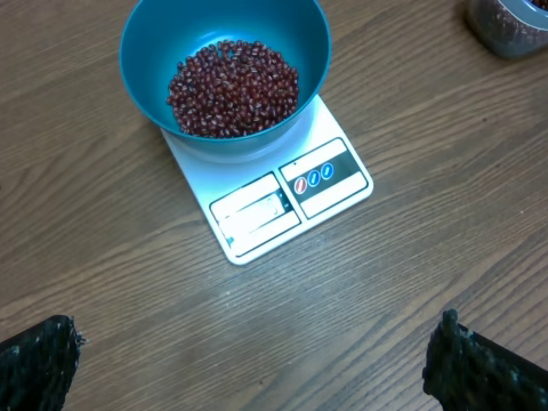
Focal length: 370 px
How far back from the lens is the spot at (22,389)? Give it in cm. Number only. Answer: 7.3
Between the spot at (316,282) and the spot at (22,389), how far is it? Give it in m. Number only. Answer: 0.285
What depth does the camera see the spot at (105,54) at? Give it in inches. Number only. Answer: 16.2
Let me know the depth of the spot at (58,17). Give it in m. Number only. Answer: 0.426
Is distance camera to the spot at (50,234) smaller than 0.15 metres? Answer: No
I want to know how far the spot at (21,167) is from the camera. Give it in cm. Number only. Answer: 37.2
